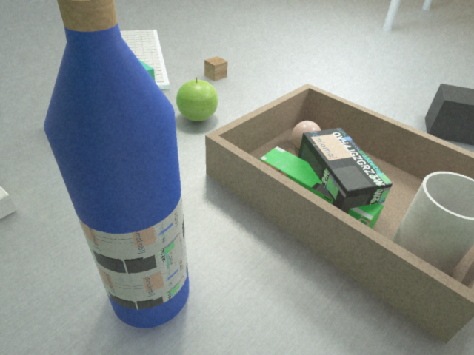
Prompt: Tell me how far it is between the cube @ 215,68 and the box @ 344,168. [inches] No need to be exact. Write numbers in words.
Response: eighteen inches

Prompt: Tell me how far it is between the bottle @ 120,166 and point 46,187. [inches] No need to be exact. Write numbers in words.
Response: fourteen inches

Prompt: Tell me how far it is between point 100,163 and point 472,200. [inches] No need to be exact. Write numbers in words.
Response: sixteen inches

